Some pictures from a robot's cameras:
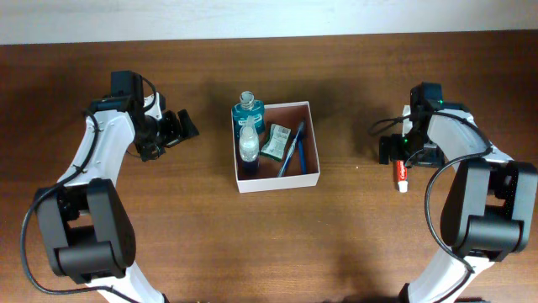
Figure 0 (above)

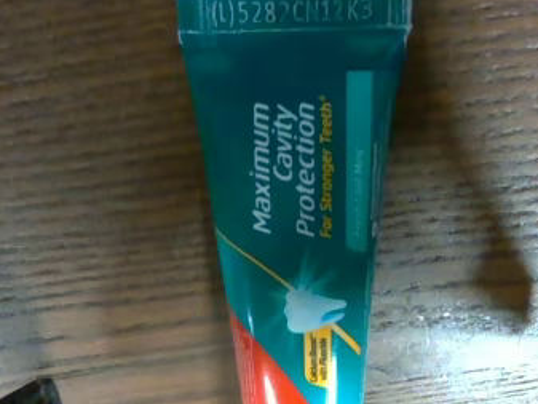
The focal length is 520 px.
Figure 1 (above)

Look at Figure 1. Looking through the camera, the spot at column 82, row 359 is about 0.110 m away.
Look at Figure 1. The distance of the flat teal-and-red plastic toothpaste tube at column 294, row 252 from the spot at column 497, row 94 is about 0.046 m.
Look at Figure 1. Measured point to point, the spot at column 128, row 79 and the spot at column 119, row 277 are 0.038 m apart.
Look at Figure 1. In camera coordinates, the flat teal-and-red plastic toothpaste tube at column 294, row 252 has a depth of 0.083 m.
